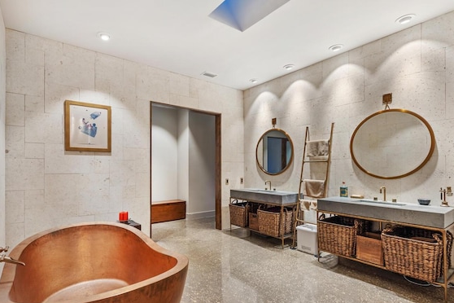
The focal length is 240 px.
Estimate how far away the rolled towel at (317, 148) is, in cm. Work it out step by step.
Edge pixels: (306, 148), (329, 148)
Physical size ~ 34.4 cm
Size in pixels = 329 - 306 = 23 px
Depth = focal length * physical size / size in pixels = 240 * 34.4 / 23 = 359.0 cm
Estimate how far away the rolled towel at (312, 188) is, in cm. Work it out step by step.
Edge pixels: (304, 188), (324, 188)
Physical size ~ 30.6 cm
Size in pixels = 324 - 304 = 20 px
Depth = focal length * physical size / size in pixels = 240 * 30.6 / 20 = 367.2 cm
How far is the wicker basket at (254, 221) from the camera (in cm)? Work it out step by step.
Edge pixels: (253, 212), (253, 230)
Physical size ~ 30.3 cm
Size in pixels = 230 - 212 = 18 px
Depth = focal length * physical size / size in pixels = 240 * 30.3 / 18 = 404.0 cm
